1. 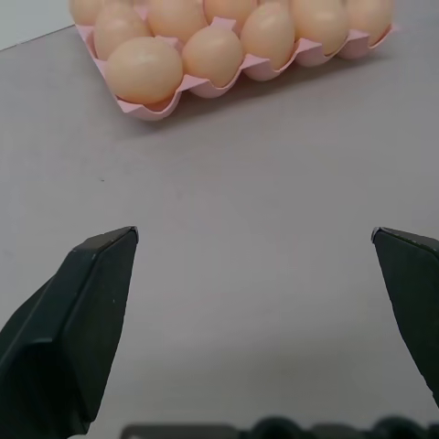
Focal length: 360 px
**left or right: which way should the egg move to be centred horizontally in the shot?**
right

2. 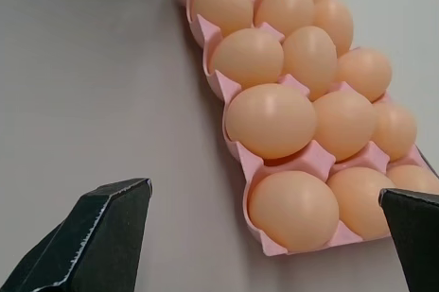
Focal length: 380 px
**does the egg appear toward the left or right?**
right

